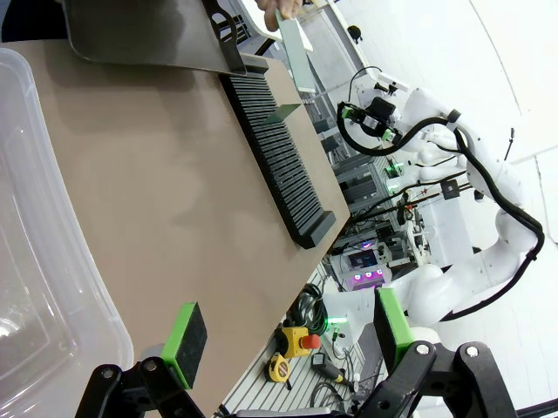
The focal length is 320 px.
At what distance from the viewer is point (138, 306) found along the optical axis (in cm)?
36.1

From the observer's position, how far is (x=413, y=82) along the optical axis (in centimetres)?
356.4

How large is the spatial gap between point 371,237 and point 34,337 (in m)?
2.814

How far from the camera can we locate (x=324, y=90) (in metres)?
3.773

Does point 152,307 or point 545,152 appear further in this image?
point 545,152

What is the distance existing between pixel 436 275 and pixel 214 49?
858 millimetres

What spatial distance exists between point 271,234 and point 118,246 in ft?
1.149

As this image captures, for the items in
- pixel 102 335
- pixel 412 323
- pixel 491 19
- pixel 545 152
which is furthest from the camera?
pixel 545 152

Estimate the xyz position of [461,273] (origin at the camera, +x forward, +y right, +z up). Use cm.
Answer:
(75.3, 49.8, -16.2)

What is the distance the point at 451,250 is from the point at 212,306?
2.431 m

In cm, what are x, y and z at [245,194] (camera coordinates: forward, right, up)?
(62.6, -6.7, 3.8)

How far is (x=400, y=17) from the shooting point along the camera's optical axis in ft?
10.652

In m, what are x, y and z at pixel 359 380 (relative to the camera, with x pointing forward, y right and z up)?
(1.078, 0.312, -0.647)

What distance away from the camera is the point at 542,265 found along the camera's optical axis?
315.1 cm

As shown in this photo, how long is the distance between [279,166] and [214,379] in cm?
48.3

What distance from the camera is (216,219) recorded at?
1.755 feet

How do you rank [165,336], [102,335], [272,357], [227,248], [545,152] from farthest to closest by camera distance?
[545,152] > [272,357] > [227,248] > [165,336] > [102,335]

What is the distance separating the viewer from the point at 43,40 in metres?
0.309

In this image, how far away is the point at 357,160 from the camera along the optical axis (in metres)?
2.808

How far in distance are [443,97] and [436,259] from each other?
2257mm

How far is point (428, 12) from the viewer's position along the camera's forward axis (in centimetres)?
306.2

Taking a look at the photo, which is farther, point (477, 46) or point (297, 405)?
point (477, 46)

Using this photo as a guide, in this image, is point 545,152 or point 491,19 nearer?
point 491,19
